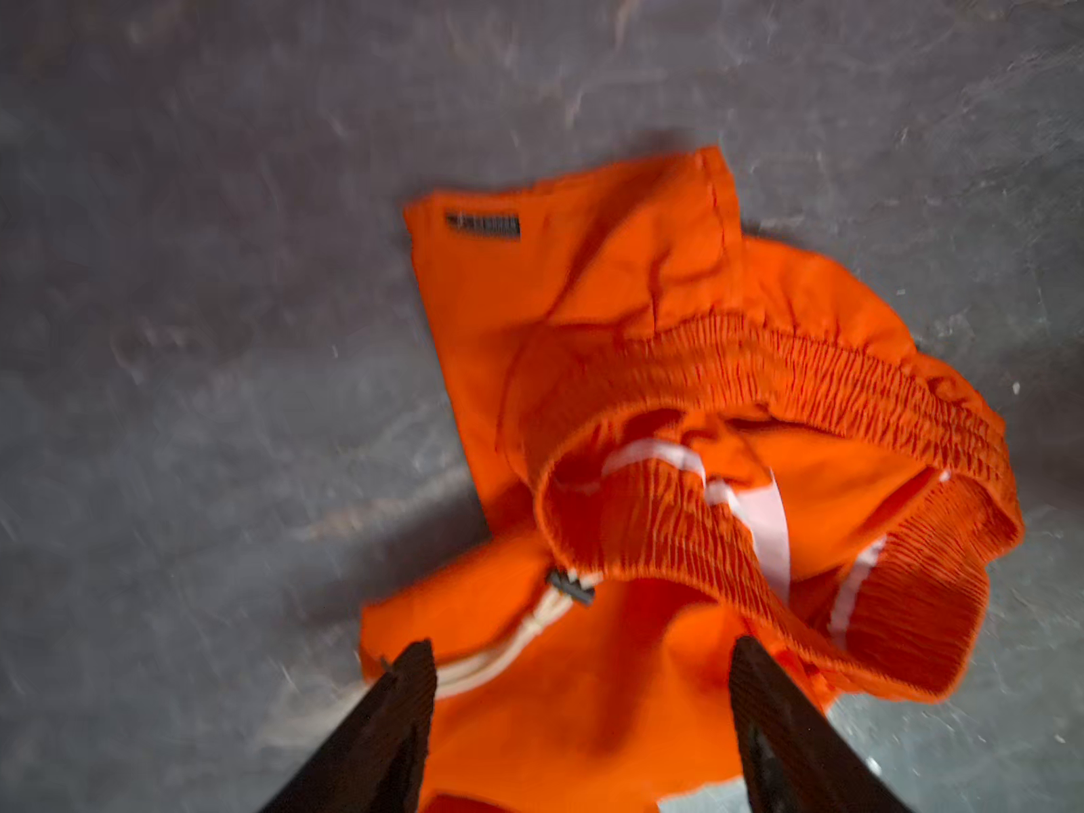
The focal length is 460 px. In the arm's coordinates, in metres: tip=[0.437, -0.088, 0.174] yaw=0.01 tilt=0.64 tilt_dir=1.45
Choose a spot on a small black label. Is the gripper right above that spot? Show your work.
Small black label: at (475, 224)
Spot straight below the gripper: (552, 570)
Gap right in the picture ~ -0.042 m
Gap up in the picture ~ 0.165 m
Picture right, in the arm's axes = (cos(yaw), sin(yaw)) = (cos(0.01), sin(0.01)) = (1.000, 0.010)
Picture up, in the arm's axes = (-sin(yaw), cos(yaw)) = (-0.010, 1.000)
Move = gap right * picture right + gap up * picture up = -0.042 * (1.000, 0.010) + 0.165 * (-0.010, 1.000) = (-0.044, 0.165) m
Target = tip + move = (0.437, -0.088) + (-0.044, 0.165) = (0.393, 0.077) m
Distance to move = sqrt((-0.044)**2 + 0.165**2) = 0.171 m
Lined up (within 0.02 m)? 0.171 >= 0.02, so no
